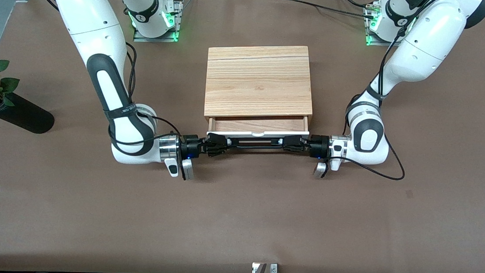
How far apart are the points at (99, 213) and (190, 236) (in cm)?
34.1
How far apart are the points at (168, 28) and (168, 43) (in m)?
0.073
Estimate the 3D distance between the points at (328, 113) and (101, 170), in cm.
90.0
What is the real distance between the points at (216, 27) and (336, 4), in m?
0.560
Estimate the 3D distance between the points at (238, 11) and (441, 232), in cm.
120.9
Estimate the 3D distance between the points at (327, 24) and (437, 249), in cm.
99.9
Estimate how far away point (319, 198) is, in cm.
104.6
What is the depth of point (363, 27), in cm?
128.7
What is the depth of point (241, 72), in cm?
96.6
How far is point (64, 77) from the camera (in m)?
1.212
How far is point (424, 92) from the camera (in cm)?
117.8
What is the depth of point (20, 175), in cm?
107.5
